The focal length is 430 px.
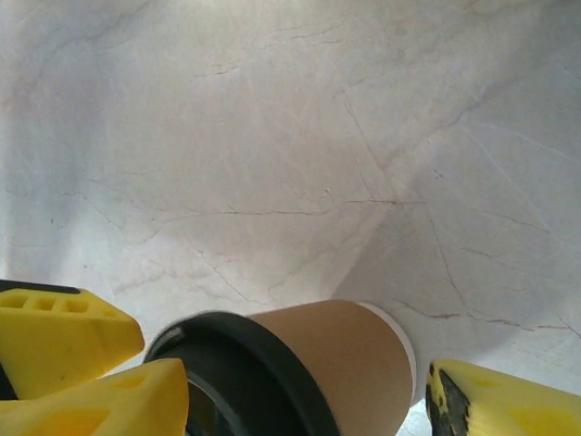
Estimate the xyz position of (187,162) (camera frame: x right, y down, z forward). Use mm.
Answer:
(-64, -35, 269)

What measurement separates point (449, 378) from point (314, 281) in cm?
14.3

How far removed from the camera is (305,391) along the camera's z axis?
0.384ft

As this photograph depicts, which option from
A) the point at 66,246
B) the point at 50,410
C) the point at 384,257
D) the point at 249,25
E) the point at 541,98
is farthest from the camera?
the point at 66,246

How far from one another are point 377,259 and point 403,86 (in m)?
0.08

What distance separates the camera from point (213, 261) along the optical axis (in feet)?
0.86

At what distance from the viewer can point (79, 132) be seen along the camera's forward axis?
0.34 metres

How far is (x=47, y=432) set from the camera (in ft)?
0.23

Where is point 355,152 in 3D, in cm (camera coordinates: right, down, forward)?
(3.1, -3.1, 20.1)

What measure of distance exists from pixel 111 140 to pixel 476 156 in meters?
0.25

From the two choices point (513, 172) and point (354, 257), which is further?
point (354, 257)

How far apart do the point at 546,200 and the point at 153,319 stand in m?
0.25

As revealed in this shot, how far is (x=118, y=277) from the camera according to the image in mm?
322

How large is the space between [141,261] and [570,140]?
264mm

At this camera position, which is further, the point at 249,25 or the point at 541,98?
the point at 249,25

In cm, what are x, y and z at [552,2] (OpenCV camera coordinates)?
(9.4, -7.8, 15.1)

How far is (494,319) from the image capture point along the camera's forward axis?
0.560 ft

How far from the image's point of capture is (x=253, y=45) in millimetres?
231

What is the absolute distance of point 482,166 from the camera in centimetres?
16.9

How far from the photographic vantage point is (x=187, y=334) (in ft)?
0.45

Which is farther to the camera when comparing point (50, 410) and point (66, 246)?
point (66, 246)

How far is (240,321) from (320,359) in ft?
0.09

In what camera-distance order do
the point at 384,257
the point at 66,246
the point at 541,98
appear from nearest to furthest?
1. the point at 541,98
2. the point at 384,257
3. the point at 66,246
